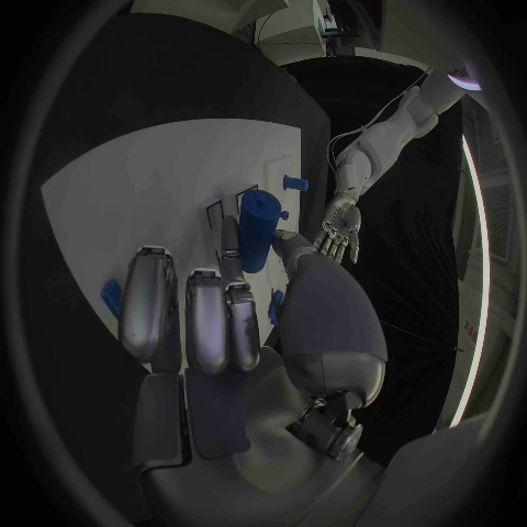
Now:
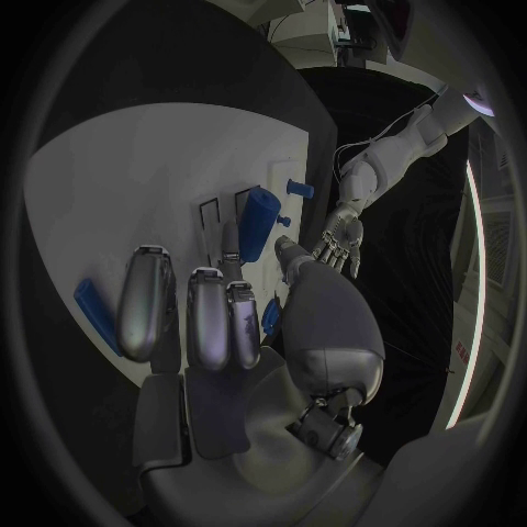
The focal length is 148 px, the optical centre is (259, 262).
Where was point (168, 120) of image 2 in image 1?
[173, 137]
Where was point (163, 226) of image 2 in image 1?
[175, 230]
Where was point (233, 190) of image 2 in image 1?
[234, 192]
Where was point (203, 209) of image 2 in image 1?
[210, 211]
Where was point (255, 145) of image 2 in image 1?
[250, 149]
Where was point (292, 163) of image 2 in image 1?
[287, 159]
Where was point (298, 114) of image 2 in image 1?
[288, 113]
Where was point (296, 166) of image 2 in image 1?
[291, 162]
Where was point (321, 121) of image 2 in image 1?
[312, 115]
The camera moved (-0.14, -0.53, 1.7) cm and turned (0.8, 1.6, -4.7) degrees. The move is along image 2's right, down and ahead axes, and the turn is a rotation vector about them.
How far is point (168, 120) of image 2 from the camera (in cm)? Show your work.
Match in image 1: (173, 137)
Lens distortion: too large to triangulate
Depth by eye ~ 7.2 cm
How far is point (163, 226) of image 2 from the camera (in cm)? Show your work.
Match in image 1: (175, 230)
Lens distortion: too large to triangulate
Depth by eye ~ 9.5 cm
